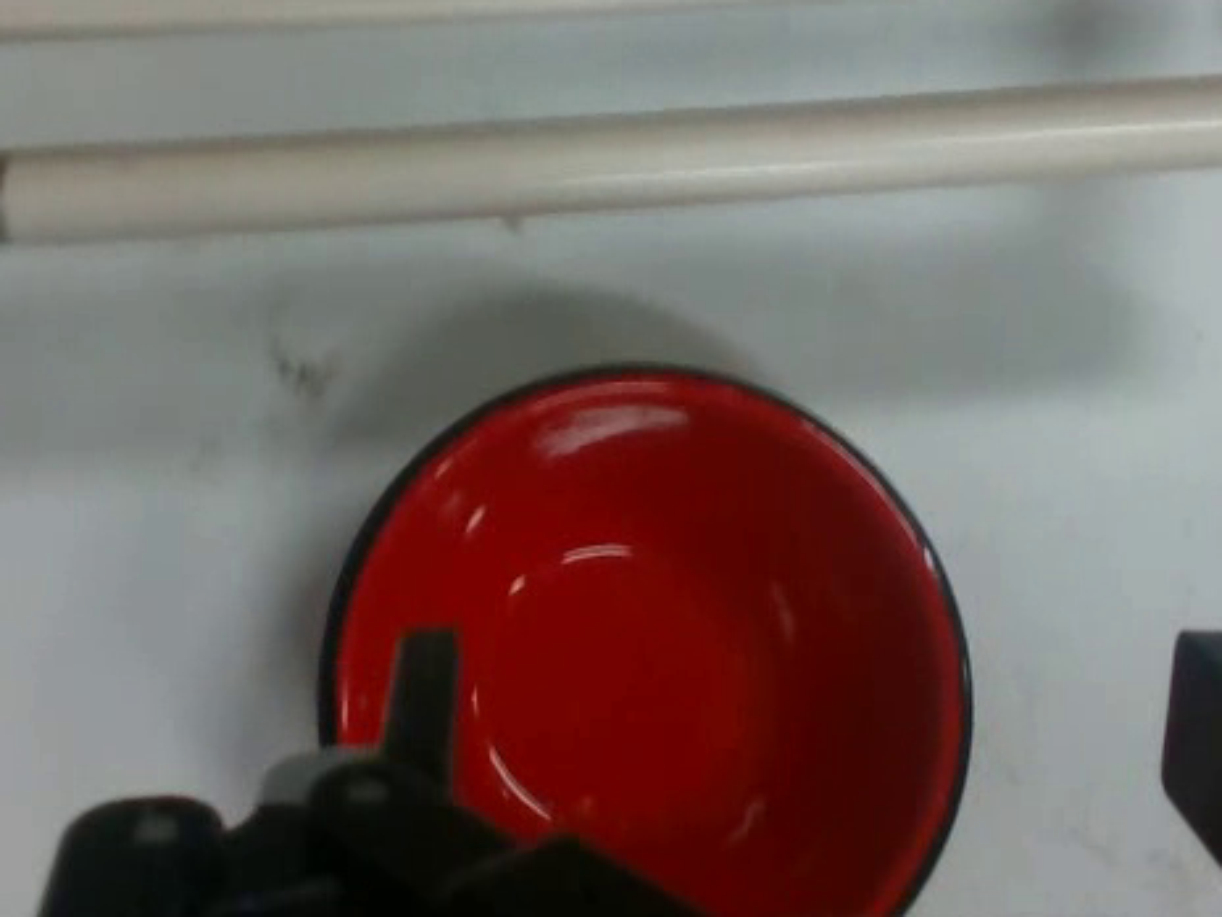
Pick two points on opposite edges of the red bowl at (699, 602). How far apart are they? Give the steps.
True span ≈ 16.0 cm
Edges: (383, 504), (967, 753)
Span in pixels = √((967 − 383)² + (753 − 504)²) = 635 px
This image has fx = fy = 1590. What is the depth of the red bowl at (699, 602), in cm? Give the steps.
Distance = focal length × true span / span in pixels = 1590 × 16.0 / 635 = 40.1 cm
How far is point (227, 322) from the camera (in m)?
0.459
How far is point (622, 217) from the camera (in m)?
0.472
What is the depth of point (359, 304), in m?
0.462
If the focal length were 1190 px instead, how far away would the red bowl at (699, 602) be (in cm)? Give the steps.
Distance = focal length × true span / span in pixels = 1190 × 16.0 / 635 = 30.0 cm
